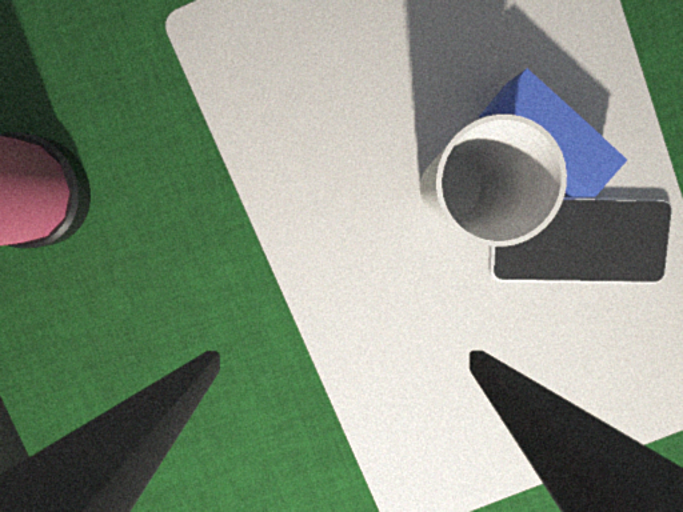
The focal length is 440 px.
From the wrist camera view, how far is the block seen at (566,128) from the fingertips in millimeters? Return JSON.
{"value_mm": 264}

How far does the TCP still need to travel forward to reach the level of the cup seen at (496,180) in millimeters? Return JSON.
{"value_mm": 187}

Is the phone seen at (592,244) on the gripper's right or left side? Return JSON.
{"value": "right"}

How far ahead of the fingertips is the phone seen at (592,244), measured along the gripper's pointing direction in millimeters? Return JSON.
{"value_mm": 212}

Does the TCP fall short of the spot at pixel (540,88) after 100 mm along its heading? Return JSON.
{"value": true}

